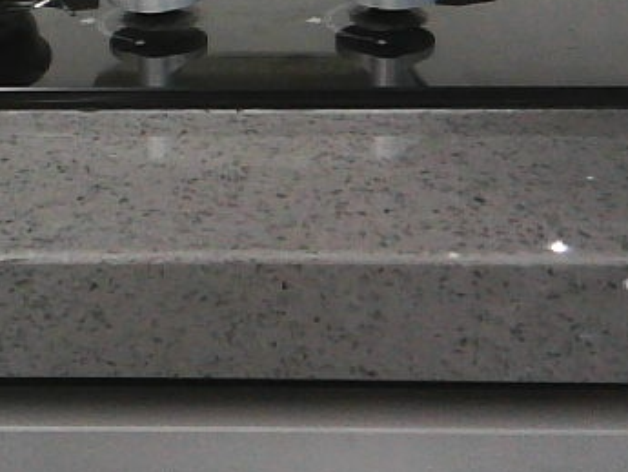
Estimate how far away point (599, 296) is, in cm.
23.3
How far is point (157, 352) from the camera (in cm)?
24.3
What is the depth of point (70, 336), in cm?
24.1
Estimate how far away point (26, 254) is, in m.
0.233
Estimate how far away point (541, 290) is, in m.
0.233
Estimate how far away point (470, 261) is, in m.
0.230
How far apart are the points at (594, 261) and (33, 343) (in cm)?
14.9
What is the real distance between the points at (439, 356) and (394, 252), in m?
0.035
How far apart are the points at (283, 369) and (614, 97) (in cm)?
15.2
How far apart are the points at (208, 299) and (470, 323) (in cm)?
7.0
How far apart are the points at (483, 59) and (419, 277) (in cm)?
26.4
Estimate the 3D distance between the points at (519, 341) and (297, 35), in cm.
61.9
